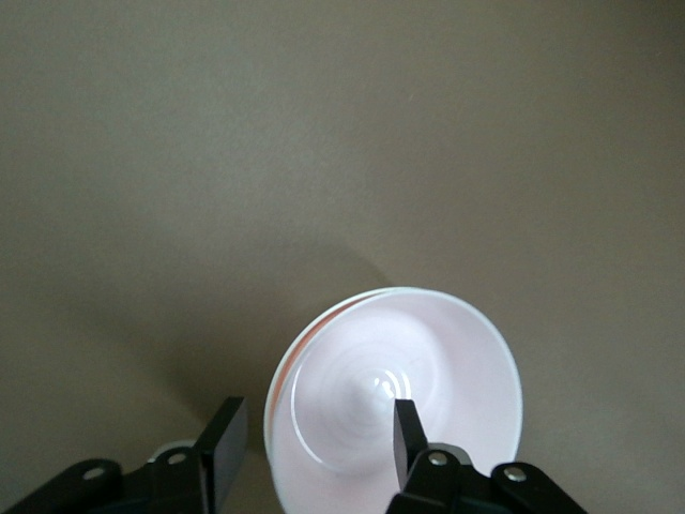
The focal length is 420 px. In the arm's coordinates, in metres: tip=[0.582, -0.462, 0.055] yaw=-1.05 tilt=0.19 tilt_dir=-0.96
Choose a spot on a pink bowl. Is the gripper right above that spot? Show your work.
Pink bowl: at (439, 352)
Going straight down, the gripper lands at: (309, 382)
Gap right in the picture ≈ 0.067 m
Gap up in the picture ≈ 0.011 m
Picture right, in the arm's axes = (cos(yaw), sin(yaw)) = (cos(-1.05), sin(-1.05)) = (0.498, -0.867)
Picture up, in the arm's axes = (-sin(yaw), cos(yaw)) = (0.867, 0.498)
Move = gap right × picture right + gap up × picture up = 0.067 × (0.498, -0.867) + 0.011 × (0.867, 0.498) = (0.043, -0.053) m
Target = tip + move = (0.582, -0.462) + (0.043, -0.053) = (0.625, -0.515) m
Length of the move = √(0.043² + (-0.053)²) = 0.068 m
Lined up (within 0.02 m)? 0.068 ≥ 0.02, so no
